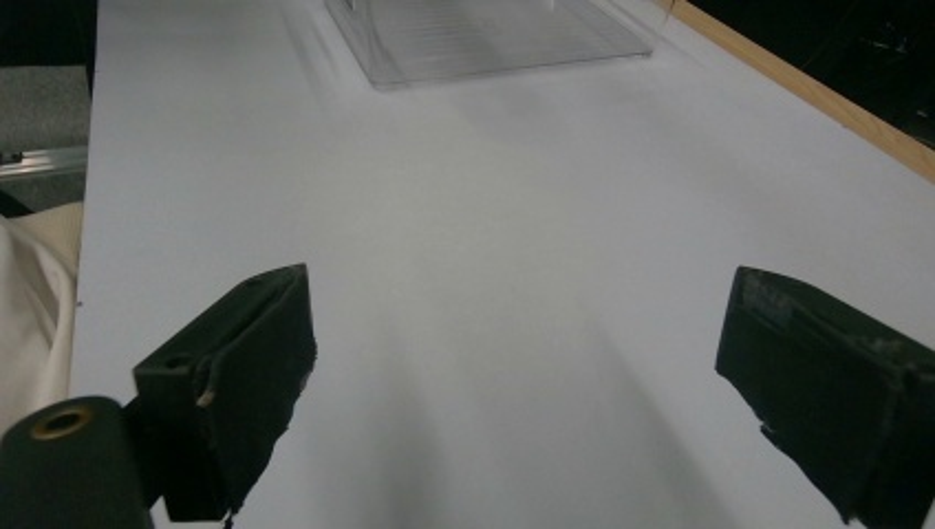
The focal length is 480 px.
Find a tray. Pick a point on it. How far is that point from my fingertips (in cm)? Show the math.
Where the fingertips would meet: at (504, 301), depth ≈ 11.2 cm
Tray: at (486, 36), depth ≈ 39.7 cm
Ahead = object depth - fingertip depth = 39.7 - 11.2 = 28.5 cm
Right of the fingertips ≈ 0.8 cm
Down from the fingertips ≈ -19.9 cm
Total distance = √(ahead² + right² + down²) = √(28.5² + 0.8² + (-19.9)²) = 34.8 cm
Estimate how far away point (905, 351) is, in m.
0.06
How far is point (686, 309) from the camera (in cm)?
23.0
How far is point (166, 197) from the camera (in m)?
0.25
